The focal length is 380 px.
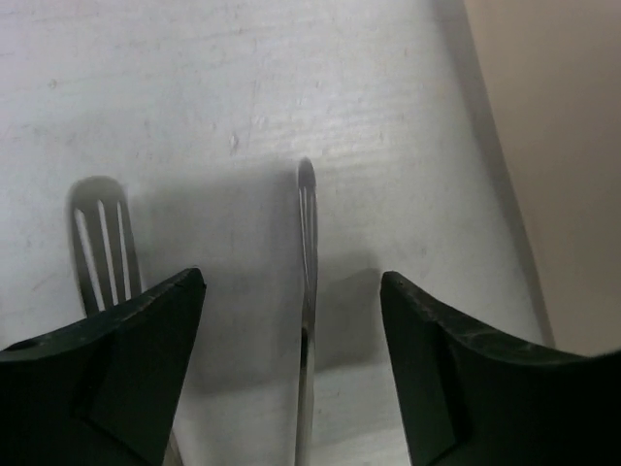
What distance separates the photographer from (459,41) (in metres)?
0.149

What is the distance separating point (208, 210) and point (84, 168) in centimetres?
4.9

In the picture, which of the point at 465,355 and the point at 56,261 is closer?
the point at 465,355

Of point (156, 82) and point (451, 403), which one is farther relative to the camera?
point (156, 82)

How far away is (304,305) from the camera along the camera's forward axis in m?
0.158

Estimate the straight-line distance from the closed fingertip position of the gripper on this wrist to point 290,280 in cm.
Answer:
0.7

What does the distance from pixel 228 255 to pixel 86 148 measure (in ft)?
0.223

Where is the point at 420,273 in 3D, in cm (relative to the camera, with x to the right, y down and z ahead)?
(4.9, 1.5, 16.0)

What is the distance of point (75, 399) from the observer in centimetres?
7.0

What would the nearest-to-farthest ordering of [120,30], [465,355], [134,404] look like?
[465,355]
[134,404]
[120,30]

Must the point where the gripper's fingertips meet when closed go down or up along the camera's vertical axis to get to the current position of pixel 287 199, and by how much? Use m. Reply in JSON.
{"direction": "up", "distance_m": 0.032}

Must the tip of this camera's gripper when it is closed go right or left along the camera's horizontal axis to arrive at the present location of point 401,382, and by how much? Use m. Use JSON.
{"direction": "right", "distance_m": 0.036}

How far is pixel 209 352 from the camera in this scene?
0.158m

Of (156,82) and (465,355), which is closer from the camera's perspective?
(465,355)

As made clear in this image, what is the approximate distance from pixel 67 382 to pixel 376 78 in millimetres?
139

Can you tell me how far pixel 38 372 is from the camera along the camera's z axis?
61 mm

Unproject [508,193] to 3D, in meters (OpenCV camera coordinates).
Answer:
(0.086, -0.018, 0.158)

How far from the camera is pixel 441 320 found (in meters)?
0.092

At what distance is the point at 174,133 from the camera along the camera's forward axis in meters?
0.146

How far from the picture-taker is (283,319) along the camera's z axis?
15.9 centimetres

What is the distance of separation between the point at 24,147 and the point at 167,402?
110 mm

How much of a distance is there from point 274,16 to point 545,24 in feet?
0.354

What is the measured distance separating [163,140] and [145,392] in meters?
0.092

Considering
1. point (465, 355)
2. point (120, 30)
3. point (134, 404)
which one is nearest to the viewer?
point (465, 355)

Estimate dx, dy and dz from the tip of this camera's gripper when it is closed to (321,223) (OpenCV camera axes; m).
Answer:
(0.013, -0.022, 0.005)

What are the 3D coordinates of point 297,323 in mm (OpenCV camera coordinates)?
(-2, 36, 159)

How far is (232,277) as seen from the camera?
0.155 meters
